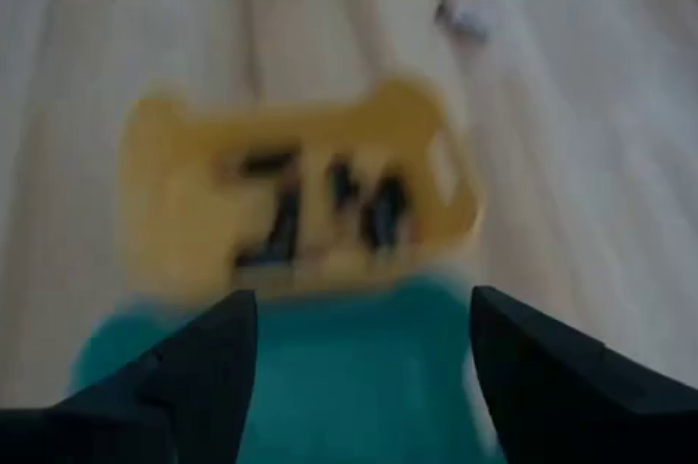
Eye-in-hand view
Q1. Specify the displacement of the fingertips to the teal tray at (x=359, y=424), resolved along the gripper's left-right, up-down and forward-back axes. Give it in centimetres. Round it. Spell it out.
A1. one centimetre right, eleven centimetres down, eight centimetres forward

